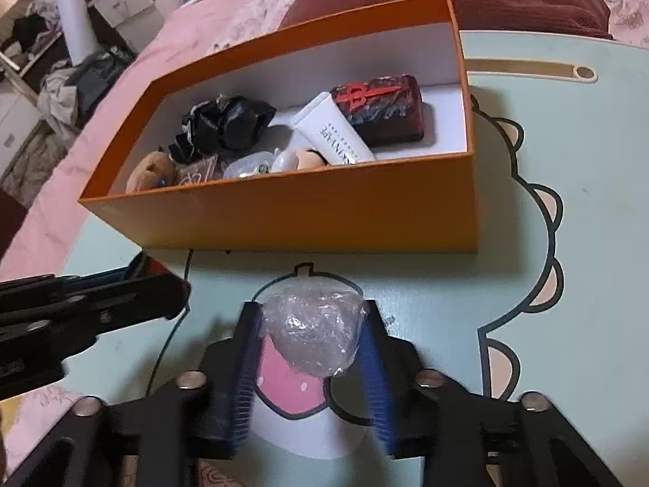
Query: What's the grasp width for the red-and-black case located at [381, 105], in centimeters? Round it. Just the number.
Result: 4
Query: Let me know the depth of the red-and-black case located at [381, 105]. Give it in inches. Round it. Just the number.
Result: 7
